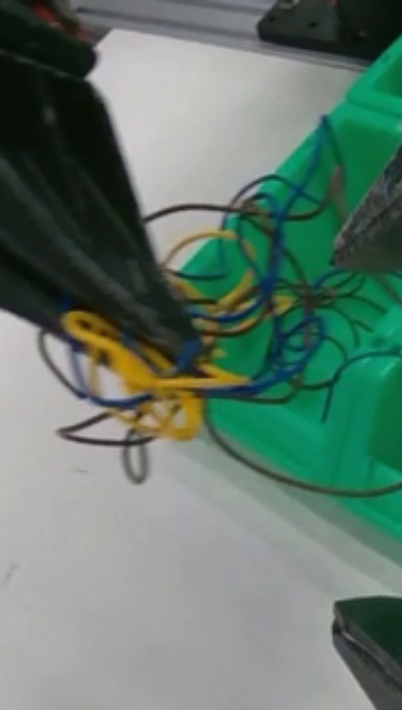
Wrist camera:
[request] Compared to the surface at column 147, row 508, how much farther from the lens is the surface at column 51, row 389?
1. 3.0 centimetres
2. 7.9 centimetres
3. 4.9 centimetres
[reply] 2. 7.9 centimetres
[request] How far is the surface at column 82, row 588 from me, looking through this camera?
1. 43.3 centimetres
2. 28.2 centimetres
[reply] 1. 43.3 centimetres
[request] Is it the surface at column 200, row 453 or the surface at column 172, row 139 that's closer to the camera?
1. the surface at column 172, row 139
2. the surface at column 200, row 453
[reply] 2. the surface at column 200, row 453
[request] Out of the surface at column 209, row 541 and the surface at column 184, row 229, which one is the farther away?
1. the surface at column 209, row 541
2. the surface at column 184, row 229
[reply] 2. the surface at column 184, row 229
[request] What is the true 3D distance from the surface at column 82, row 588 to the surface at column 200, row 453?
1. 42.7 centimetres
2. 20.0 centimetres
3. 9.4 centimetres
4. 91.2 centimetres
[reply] 3. 9.4 centimetres
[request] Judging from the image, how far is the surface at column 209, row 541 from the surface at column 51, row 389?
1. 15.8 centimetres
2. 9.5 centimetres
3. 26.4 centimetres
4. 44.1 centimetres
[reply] 1. 15.8 centimetres
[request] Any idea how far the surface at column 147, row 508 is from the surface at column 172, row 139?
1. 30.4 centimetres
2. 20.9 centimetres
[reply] 1. 30.4 centimetres
